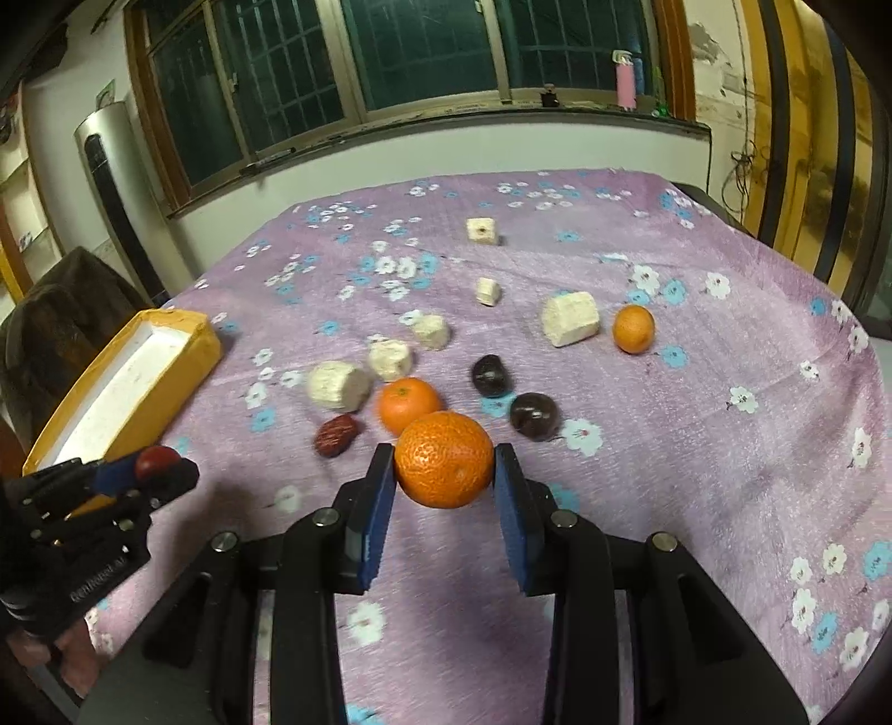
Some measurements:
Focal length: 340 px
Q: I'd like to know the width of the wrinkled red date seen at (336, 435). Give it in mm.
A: Probably around 20 mm.
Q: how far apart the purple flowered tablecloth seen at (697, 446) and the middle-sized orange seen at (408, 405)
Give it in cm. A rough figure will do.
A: They're about 16 cm apart.
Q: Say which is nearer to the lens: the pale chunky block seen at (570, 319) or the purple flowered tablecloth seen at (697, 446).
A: I'd say the purple flowered tablecloth.
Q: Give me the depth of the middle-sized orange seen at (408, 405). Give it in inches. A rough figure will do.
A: The middle-sized orange seen at (408, 405) sits about 7 in away.
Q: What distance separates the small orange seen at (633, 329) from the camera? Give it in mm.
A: I'd say 184 mm.
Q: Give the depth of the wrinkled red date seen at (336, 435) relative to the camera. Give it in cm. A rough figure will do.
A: The depth is 18 cm.
